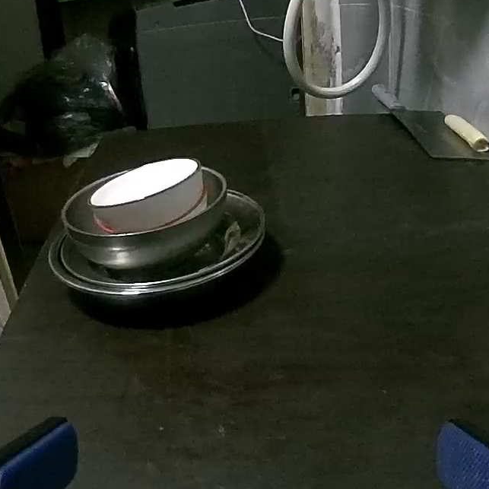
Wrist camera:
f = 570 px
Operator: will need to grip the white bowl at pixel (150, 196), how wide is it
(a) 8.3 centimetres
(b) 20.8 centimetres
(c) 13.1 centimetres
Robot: a
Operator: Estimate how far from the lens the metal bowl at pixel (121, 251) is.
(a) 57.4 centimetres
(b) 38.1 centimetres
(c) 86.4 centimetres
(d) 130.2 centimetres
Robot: b
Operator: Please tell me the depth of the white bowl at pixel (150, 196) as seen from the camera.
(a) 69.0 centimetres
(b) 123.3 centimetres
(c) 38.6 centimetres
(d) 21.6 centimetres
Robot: c
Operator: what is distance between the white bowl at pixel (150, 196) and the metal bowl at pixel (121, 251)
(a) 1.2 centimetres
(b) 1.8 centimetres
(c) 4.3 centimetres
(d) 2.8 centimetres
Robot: c
